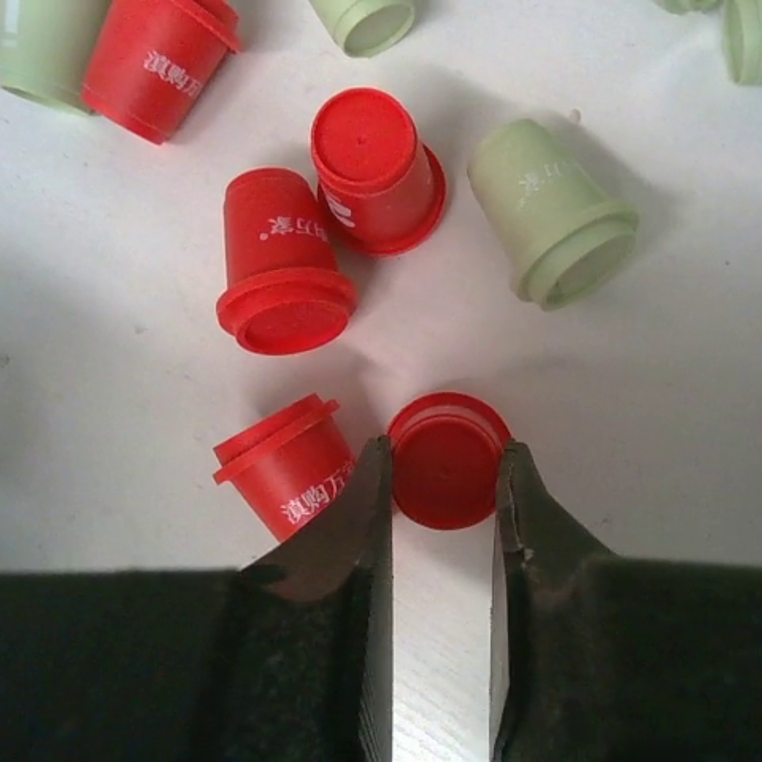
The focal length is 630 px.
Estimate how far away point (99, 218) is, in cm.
19.1
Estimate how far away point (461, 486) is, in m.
0.144
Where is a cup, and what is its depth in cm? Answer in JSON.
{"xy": [565, 234], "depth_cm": 14.6}
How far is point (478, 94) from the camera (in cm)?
18.3
